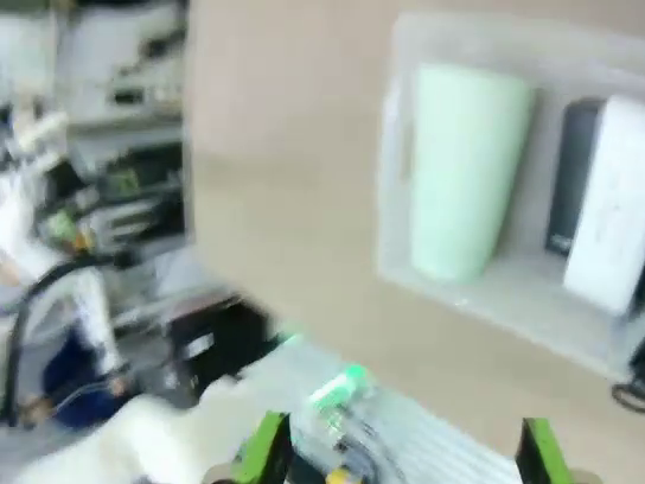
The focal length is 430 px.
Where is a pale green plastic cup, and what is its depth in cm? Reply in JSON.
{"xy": [472, 112], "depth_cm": 26.4}
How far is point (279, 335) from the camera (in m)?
2.361
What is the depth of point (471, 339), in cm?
41.8
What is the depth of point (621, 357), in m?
0.249
